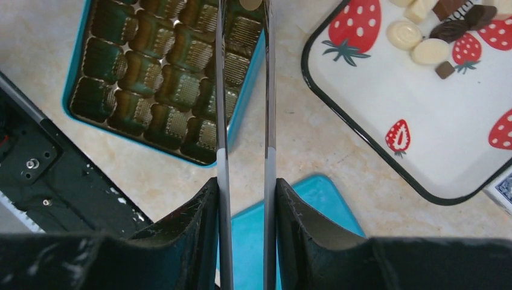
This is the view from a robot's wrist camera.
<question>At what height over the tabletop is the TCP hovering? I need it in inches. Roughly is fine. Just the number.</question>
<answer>7</answer>
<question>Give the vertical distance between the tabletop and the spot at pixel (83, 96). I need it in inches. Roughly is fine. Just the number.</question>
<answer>2</answer>
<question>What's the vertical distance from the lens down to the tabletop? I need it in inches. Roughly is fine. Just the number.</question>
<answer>13</answer>
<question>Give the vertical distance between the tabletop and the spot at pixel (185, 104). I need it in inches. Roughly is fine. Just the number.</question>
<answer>1</answer>
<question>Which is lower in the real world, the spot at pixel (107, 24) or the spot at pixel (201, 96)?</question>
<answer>spot at pixel (201, 96)</answer>
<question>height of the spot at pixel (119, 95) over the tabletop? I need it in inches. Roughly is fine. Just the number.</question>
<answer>1</answer>
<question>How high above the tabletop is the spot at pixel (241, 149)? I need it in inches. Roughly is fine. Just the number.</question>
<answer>0</answer>
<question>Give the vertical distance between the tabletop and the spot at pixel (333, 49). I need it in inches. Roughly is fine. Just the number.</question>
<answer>0</answer>
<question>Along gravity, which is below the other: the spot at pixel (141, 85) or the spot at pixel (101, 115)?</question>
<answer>spot at pixel (141, 85)</answer>
